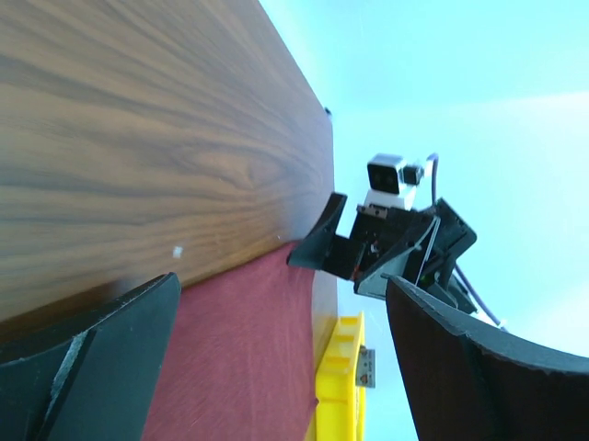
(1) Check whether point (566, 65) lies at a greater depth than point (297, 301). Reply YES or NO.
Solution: YES
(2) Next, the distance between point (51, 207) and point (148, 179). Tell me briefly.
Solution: The distance is about 52 millimeters.
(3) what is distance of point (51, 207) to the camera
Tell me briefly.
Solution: It's 113 millimeters away.
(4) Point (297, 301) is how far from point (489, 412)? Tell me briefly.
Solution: Estimated: 378 millimeters.
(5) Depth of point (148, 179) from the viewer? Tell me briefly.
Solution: Estimated at 162 millimeters.
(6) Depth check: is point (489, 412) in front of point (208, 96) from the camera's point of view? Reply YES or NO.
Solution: YES
